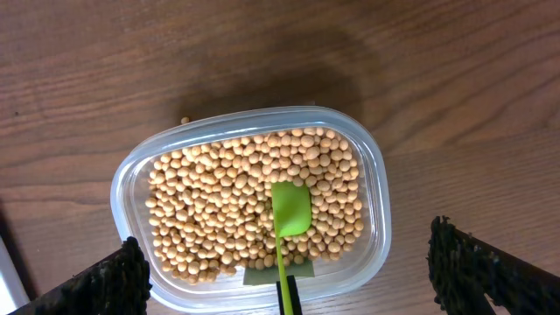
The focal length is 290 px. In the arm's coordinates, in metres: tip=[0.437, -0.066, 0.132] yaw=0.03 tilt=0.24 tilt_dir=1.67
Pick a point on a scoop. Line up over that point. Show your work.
Scoop: pixel (290, 196)
Going straight down, the gripper lands at: (280, 188)
Error right in the image ≈ 0.007 m
Error up in the image ≈ -0.005 m
Image right, in the arm's axes = (cos(yaw), sin(yaw)) = (cos(0.03), sin(0.03)) = (1.000, 0.030)
Image up, in the arm's axes = (-sin(yaw), cos(yaw)) = (-0.030, 1.000)
Move = error right · image right + error up · image up = 0.007 · (1.000, 0.030) + (-0.005) · (-0.030, 1.000) = (0.007, -0.005) m
Target = tip + move = (0.437, -0.066) + (0.007, -0.005) = (0.444, -0.071) m
Length of the move = √(0.007² + (-0.005)²) = 0.009 m
Already lined up (within 0.02 m)? 0.009 < 0.02, so yes
